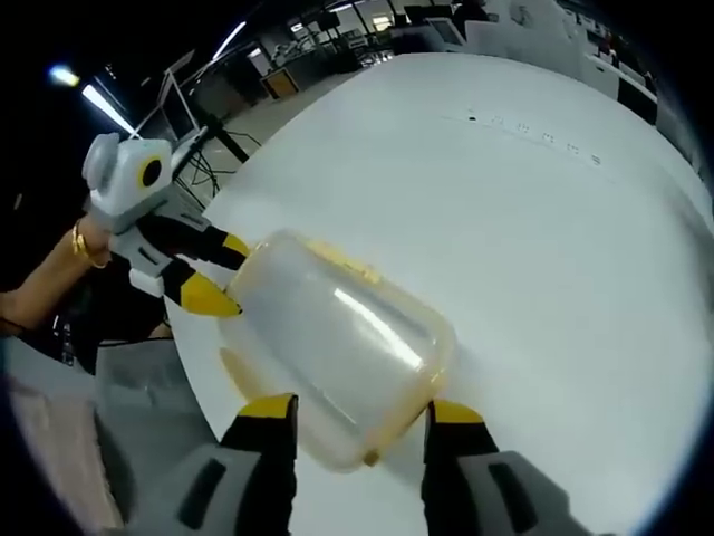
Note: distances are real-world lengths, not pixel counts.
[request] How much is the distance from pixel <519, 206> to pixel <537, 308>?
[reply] Measured point to point, pixel <519, 206> and pixel <537, 308> are 4.4 inches apart.
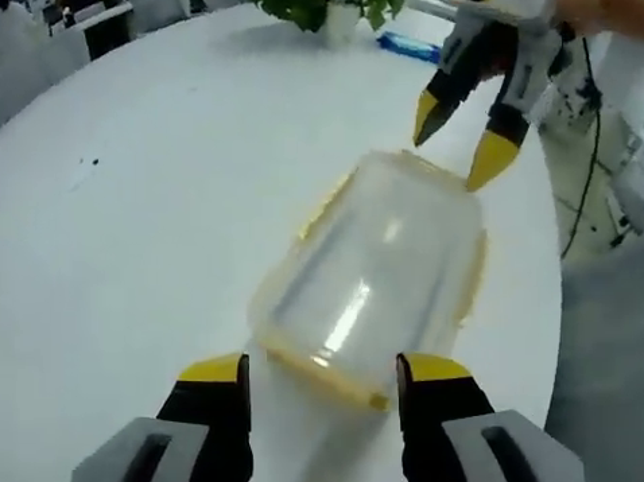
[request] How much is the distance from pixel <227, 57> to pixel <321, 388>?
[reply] Measured point to point, pixel <227, 57> and pixel <321, 388> are 23.9 inches apart.
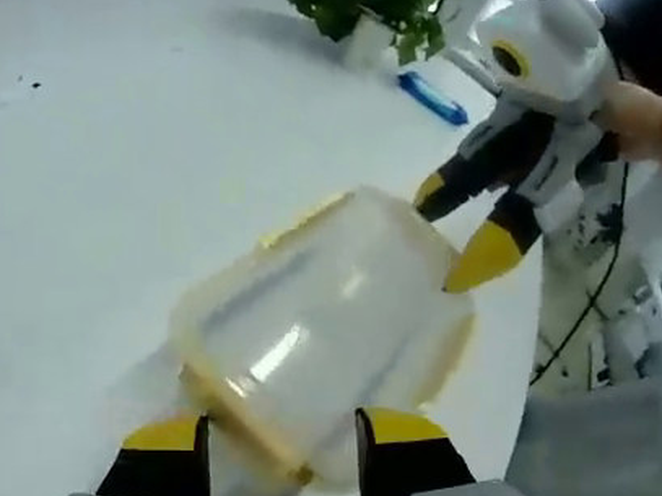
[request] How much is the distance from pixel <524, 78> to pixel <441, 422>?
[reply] Measured point to point, pixel <524, 78> and pixel <441, 422> are 9.5 inches apart.
